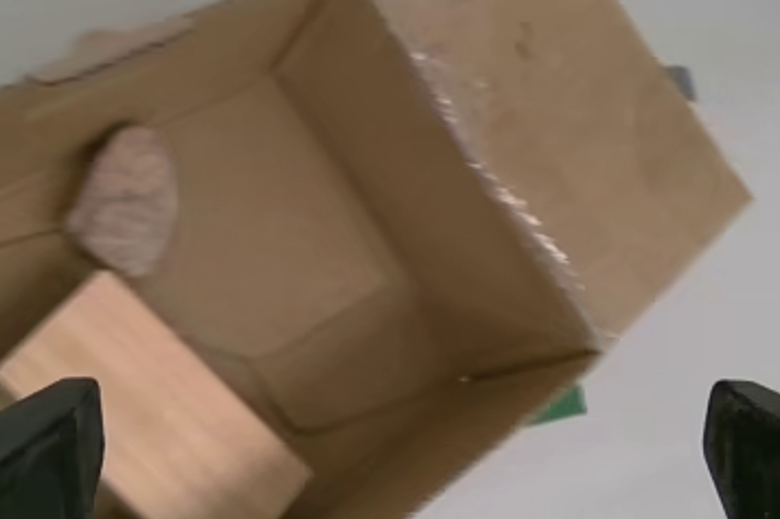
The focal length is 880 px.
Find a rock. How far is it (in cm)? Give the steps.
Pixel: (121, 217)
Endpoints: (87, 179), (173, 218)
Size in pixels = sqrt((173 - 87)^2 + (218 - 179)^2) = 94 px
Real size ≈ 4.2 cm
Depth = focal length * real size / size in pixels = 880 * 4.2 / 94 = 39.3 cm
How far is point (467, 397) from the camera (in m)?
0.423
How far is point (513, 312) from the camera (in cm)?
39.2
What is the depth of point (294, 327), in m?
0.419
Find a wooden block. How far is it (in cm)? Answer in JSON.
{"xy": [196, 463], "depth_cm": 34.6}
